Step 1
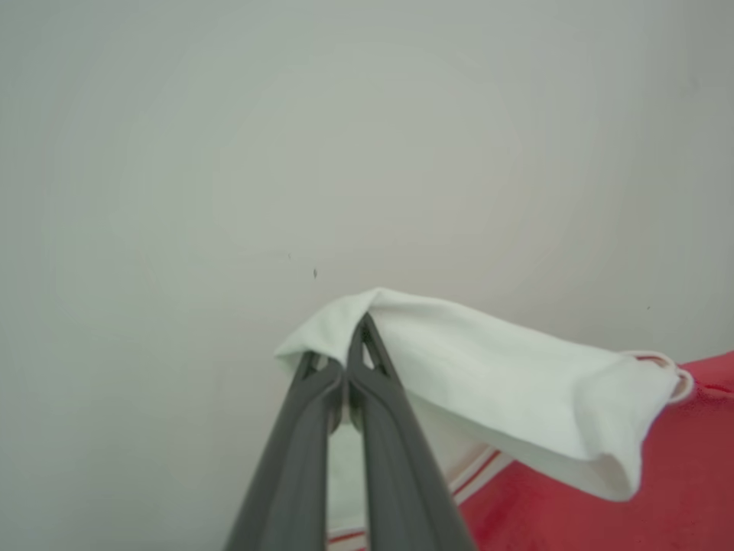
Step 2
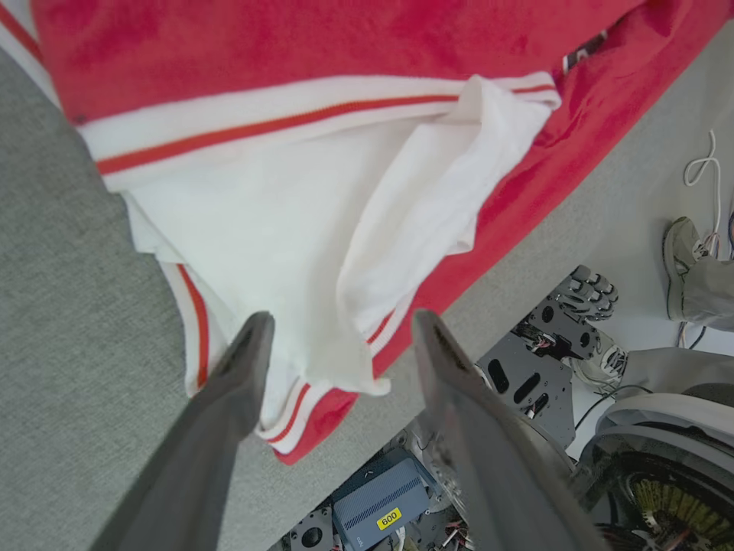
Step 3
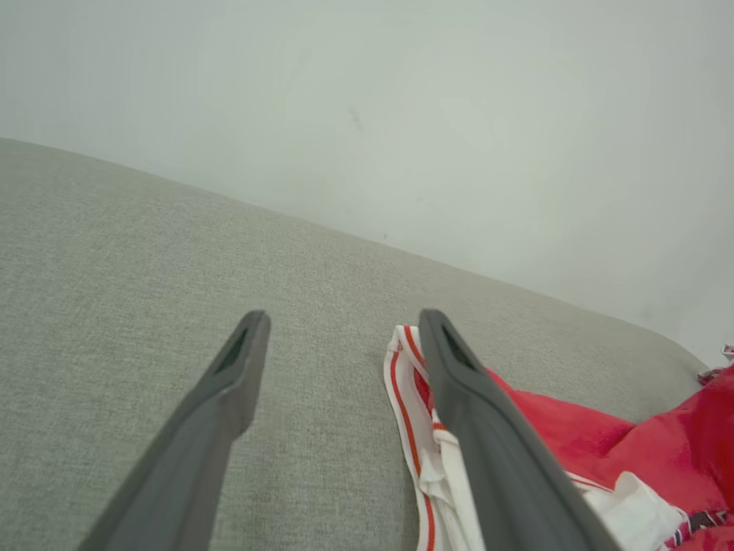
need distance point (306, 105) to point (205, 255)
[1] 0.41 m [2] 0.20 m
[1] 0.41 m
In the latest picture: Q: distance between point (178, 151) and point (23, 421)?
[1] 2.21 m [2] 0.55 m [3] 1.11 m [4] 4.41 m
[2] 0.55 m
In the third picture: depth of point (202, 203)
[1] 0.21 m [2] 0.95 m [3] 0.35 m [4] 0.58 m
[3] 0.35 m
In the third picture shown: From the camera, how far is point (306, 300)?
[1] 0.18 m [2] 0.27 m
[2] 0.27 m
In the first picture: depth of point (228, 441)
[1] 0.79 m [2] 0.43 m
[2] 0.43 m
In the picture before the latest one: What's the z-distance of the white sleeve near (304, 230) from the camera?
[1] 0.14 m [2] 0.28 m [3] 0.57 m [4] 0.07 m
[1] 0.14 m
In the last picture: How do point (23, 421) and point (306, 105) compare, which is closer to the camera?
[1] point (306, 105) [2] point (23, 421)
[2] point (23, 421)
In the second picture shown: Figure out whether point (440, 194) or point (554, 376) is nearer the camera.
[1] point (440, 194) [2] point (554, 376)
[1] point (440, 194)
